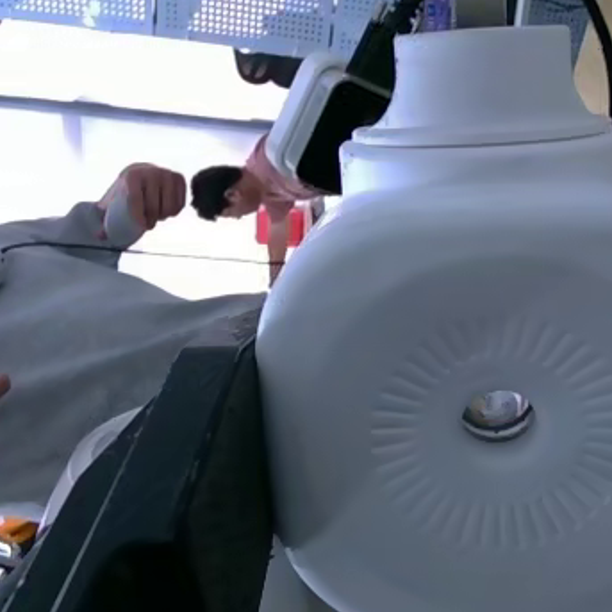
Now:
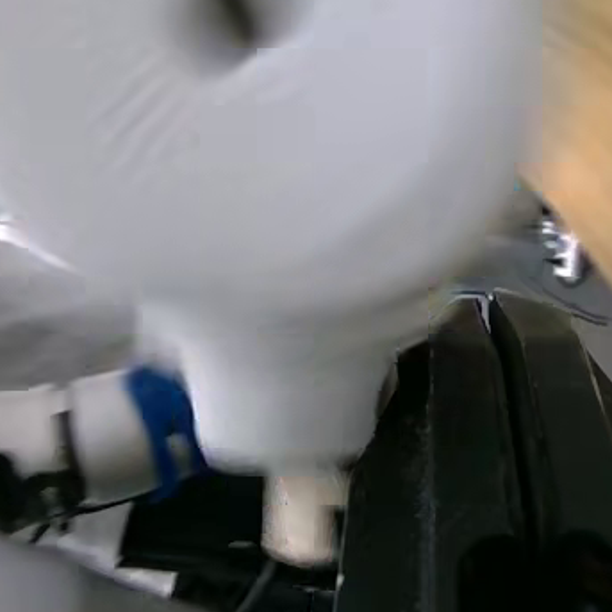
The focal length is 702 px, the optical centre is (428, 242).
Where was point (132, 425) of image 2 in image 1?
hidden
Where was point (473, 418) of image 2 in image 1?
on the gripper
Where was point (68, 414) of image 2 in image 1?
hidden
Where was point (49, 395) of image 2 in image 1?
hidden
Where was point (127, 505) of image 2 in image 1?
hidden
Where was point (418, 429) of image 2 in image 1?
on the gripper
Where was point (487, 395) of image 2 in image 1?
on the gripper
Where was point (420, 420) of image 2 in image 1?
on the gripper
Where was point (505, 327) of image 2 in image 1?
on the gripper
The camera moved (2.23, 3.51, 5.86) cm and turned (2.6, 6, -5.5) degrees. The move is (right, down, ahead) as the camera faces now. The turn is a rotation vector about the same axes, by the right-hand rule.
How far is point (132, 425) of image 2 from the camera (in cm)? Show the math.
Same point in image 1: hidden, so can't triangulate
Estimated depth ≈ 33.0 cm
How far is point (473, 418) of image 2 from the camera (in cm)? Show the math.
Same point in image 1: it moves with the camera, so can't triangulate
Estimated depth ≈ 6.6 cm
